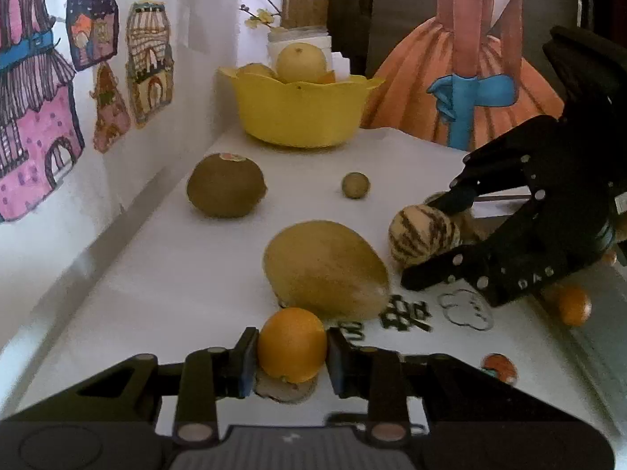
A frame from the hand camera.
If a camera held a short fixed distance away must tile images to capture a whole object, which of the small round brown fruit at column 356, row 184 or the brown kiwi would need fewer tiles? The small round brown fruit.
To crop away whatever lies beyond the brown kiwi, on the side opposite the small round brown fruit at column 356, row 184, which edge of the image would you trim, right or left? Left.
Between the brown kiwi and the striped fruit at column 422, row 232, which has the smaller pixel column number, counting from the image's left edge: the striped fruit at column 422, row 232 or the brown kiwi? The brown kiwi.
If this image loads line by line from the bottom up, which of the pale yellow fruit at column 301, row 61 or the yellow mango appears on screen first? The yellow mango.
